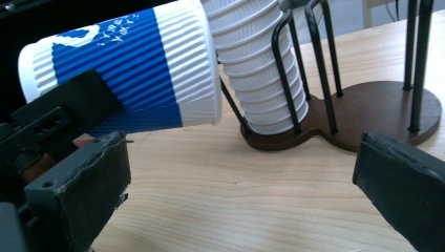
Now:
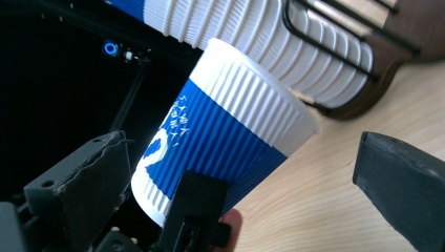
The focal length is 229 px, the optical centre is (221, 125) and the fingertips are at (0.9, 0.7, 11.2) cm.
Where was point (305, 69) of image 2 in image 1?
[258, 86]
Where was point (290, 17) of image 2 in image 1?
[280, 33]
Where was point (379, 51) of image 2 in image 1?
[312, 114]
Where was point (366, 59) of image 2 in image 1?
[302, 112]
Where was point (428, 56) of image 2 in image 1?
[339, 139]
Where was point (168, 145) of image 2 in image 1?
[93, 40]
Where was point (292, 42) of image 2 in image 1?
[266, 54]
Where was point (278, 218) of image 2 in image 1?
[145, 195]
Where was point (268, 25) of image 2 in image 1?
[259, 24]
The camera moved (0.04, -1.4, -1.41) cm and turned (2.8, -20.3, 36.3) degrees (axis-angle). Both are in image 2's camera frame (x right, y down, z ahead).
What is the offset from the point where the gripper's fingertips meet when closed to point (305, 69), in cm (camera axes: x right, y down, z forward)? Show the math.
Same point in image 1: (258, 86)
Lens distortion: small
Without the rotation = (258, 86) rotated by (-2.8, 20.3, -36.3) degrees = (312, 51)
Parallax in y = 51 − 69 = -18 px
Pixels from centre = 51 − 125 = -74 px
Depth = (focal length × move down − pixels from centre × move ahead) ÷ parallax = (229 × (-1.4) − (-74) × (-1.41)) ÷ (-18) = (-320.6 − 104.34) ÷ (-18) = -424.94 ÷ (-18) = 23.6 cm
Right of the camera = (x − centre x) × depth ÷ focal length = (305 − 221) × 23.6 ÷ 229 = 8.7 cm
Down from the camera = (y − centre y) × depth ÷ focal length = (69 − 125) × 23.6 ÷ 229 = -5.8 cm
From the fingertips = (right, down, depth) − fingertips = (8.7, -5.8, 23.6) − (0.9, 0.7, 11.2) = (7.8, -6.5, 12.4) cm
Between the fingers? no
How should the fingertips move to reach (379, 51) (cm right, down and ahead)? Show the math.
Same point in image 1: (312, 114)
Lens distortion: small
Without the rotation = (312, 114) rotated by (-2.8, 20.3, -36.3) degrees = (390, 32)
Parallax in y = 32 − 51 = -19 px
Pixels from centre = 32 − 125 = -93 px
Depth = (focal length × move down − pixels from centre × move ahead) ÷ parallax = (229 × (-1.4) − (-93) × (-1.41)) ÷ (-19) = (-320.6 − 131.13) ÷ (-19) = -451.73 ÷ (-19) = 23.8 cm
Right of the camera ≈ 16.6 cm
Down from the camera ≈ -7.8 cm
From the fingertips = (right, down, depth) − fingertips = (16.6, -7.8, 23.8) − (0.9, 0.7, 11.2) = (15.7, -8.5, 12.6) cm
Between the fingers? no
